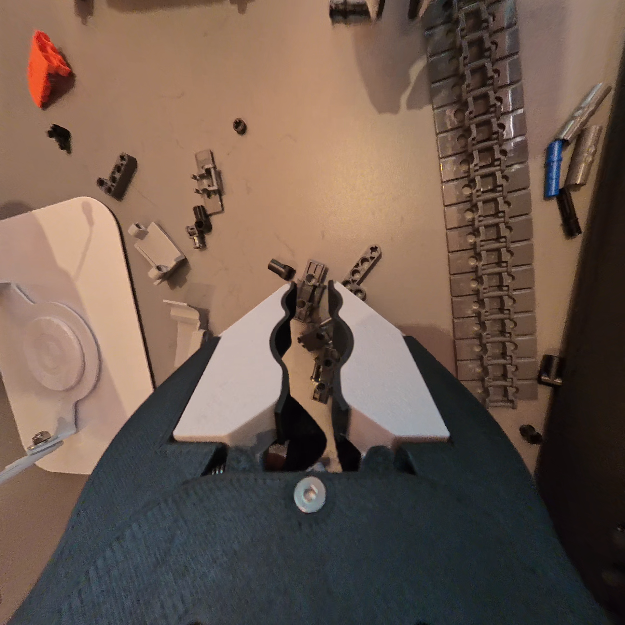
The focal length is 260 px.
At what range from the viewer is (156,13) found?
6.40 inches

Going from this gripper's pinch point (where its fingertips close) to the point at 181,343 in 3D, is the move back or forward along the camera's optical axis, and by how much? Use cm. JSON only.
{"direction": "forward", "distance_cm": 3.8}

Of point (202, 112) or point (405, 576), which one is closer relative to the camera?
point (405, 576)

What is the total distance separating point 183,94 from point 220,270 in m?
0.112

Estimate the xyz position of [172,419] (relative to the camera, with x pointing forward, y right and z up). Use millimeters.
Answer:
(67, -36, -27)

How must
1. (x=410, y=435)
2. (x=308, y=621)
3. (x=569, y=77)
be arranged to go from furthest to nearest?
(x=569, y=77) > (x=410, y=435) > (x=308, y=621)

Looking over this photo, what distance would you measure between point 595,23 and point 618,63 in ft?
0.066

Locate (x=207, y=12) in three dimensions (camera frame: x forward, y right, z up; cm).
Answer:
(15.5, -6.2, 17.7)

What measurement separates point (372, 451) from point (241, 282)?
0.141 meters

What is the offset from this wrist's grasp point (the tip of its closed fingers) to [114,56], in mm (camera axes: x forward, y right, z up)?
(22, -131, 154)

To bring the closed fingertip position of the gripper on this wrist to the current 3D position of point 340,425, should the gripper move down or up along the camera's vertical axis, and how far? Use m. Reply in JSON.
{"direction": "down", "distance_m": 0.048}

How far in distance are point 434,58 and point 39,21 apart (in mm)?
268

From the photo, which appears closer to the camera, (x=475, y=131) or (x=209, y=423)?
(x=209, y=423)

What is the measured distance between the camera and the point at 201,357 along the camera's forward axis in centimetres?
8.6

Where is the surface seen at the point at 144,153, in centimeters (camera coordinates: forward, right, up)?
(17.9, -11.5, 10.8)

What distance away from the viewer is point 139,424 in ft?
0.215

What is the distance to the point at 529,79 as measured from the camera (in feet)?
0.405

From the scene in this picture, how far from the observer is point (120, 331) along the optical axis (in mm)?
203

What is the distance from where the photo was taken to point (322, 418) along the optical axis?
0.175 metres

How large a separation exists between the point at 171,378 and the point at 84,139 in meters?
0.219

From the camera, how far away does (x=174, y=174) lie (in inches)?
6.92

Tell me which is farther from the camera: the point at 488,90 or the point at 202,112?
the point at 202,112

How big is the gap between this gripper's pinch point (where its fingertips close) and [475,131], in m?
0.111

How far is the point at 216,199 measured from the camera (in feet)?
0.551

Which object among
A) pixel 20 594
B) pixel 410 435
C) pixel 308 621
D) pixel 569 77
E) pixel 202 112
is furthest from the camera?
pixel 20 594

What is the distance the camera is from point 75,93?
18.5 cm

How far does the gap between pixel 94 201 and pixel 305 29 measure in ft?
0.584
